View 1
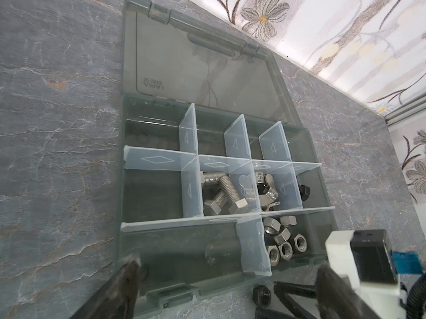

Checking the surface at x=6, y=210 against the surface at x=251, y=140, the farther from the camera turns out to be the surface at x=251, y=140.
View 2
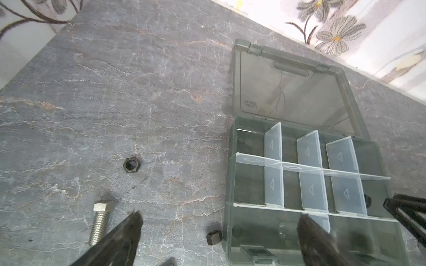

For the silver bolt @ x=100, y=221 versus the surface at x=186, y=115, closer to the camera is the silver bolt @ x=100, y=221.
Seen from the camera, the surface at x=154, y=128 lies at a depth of 28.1 cm.
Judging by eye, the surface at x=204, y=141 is 29.0 cm from the camera.
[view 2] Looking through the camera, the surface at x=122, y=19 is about 33.9 cm away.
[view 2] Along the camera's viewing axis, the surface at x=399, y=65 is 42.9 cm out.
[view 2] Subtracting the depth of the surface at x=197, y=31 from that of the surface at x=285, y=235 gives -10.5 cm.
